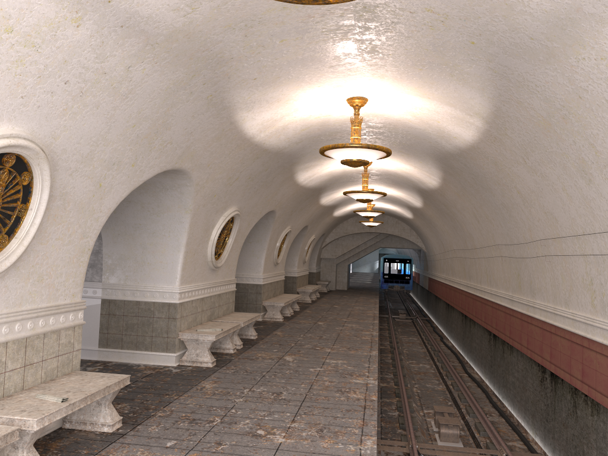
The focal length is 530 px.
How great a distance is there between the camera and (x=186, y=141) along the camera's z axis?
20.8 feet

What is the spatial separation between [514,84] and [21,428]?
5186mm

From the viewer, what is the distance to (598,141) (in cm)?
468

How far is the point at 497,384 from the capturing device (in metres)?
11.3

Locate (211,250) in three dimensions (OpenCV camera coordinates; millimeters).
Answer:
(-1645, 397, 9380)

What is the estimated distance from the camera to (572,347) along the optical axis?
266 inches

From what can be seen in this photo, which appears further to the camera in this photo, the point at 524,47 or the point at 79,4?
the point at 524,47

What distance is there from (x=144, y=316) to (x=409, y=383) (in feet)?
21.5

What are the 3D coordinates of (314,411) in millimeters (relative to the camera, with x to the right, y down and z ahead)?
(121, 2131, 6127)

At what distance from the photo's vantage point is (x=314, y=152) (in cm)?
1028

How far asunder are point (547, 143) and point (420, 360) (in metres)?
11.0

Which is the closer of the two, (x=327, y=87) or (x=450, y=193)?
(x=327, y=87)

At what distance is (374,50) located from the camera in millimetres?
5586

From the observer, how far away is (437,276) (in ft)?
73.8

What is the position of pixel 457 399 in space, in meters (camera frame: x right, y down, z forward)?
(3.16, 3.54, 10.84)

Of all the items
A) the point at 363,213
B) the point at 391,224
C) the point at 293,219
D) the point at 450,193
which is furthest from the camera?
the point at 391,224

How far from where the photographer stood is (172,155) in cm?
633

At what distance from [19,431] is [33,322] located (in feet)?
3.63

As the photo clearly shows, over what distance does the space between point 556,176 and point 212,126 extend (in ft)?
13.5

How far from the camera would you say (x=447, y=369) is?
13.5 metres

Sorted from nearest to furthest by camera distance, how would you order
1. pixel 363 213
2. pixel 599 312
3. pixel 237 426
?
pixel 237 426, pixel 599 312, pixel 363 213

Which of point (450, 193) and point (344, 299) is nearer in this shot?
point (450, 193)

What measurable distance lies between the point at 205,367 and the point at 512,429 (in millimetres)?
5323
